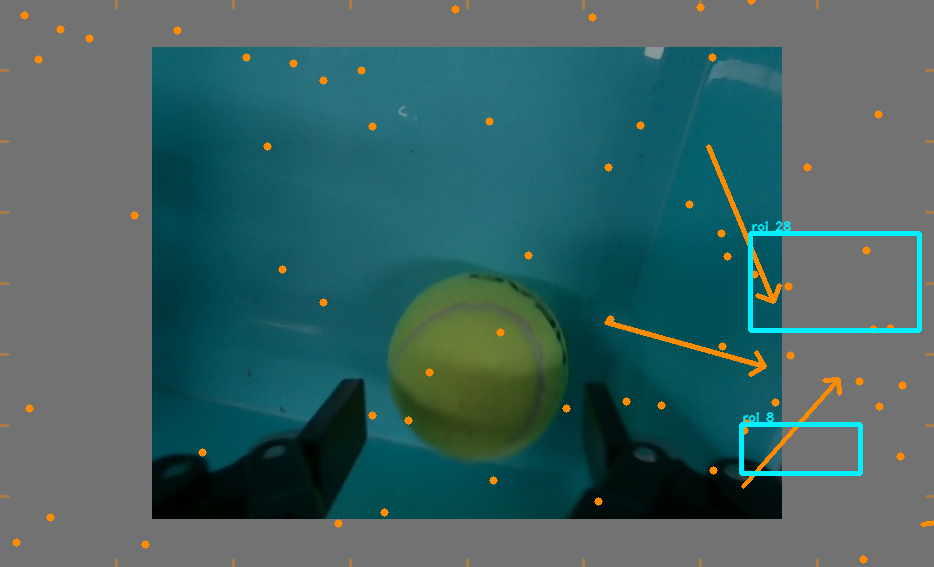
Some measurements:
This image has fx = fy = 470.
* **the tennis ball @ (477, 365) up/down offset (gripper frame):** Up 0.019 meters
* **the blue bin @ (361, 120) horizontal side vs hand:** Left
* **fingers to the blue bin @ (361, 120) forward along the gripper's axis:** 0.033 meters
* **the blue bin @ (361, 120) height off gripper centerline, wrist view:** Up 0.100 meters
